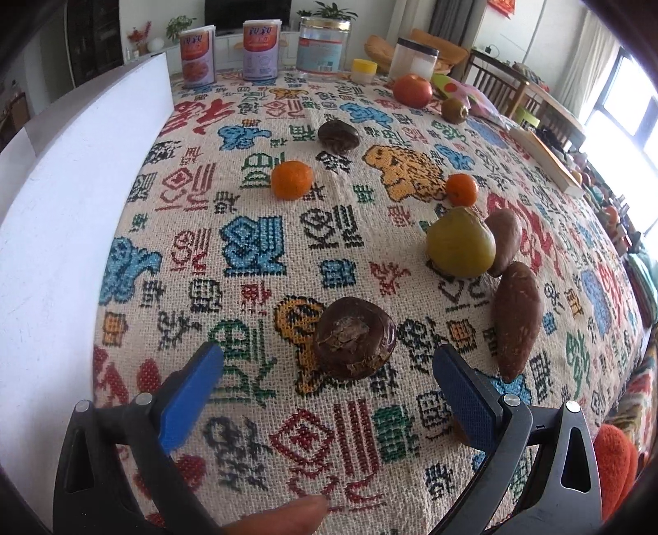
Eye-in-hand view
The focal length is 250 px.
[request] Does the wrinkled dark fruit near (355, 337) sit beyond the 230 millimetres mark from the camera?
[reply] no
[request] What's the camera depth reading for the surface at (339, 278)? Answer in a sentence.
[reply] The surface at (339, 278) sits about 160 millimetres away.
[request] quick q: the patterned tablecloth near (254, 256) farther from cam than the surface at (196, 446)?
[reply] yes
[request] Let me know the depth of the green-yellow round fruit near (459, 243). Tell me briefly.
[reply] 143 millimetres or so.
